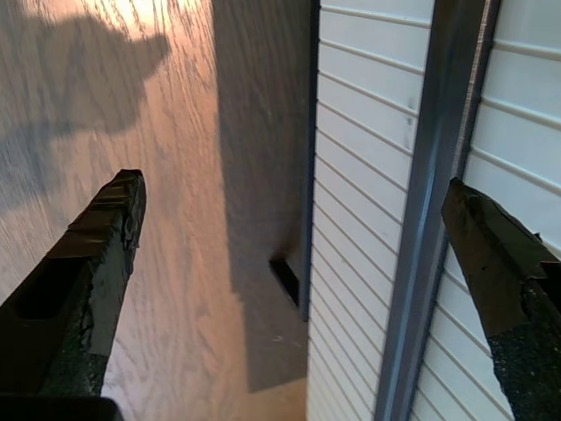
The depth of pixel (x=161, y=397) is 55.8 centimeters.
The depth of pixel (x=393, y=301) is 23.9 centimeters.
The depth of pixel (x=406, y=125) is 22.7 centimeters.
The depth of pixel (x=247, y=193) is 46.8 centimeters.
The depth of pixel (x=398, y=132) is 23.6 centimeters.
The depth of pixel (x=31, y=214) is 39.3 centimeters.
